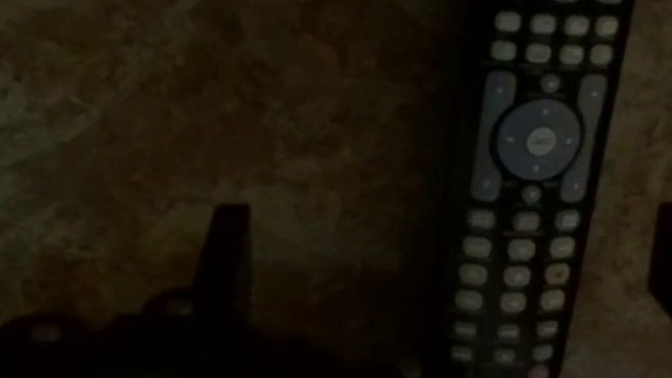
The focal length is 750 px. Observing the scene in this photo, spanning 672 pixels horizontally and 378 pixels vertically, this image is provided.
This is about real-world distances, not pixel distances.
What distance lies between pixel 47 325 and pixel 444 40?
0.163 meters

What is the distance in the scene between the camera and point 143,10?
219mm

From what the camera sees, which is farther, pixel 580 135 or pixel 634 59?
pixel 634 59

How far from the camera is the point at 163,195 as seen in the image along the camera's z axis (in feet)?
0.802

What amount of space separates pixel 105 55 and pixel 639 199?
0.189m

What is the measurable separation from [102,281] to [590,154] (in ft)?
0.528

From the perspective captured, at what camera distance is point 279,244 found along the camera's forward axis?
258 mm

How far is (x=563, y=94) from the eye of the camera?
0.677 feet

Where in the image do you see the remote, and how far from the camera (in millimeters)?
(541,139), 211 millimeters

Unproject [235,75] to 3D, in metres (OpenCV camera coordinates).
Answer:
(-0.031, -0.036, 0.231)

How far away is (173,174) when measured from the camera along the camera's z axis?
0.242 meters

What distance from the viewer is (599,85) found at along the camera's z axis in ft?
0.678

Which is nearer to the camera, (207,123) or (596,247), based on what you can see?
(207,123)

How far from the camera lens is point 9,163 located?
23.2 centimetres

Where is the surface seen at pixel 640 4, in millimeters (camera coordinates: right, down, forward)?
(98, -60, 241)

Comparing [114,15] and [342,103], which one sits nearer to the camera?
[114,15]

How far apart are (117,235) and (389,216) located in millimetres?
91

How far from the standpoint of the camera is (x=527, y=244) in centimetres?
22.4
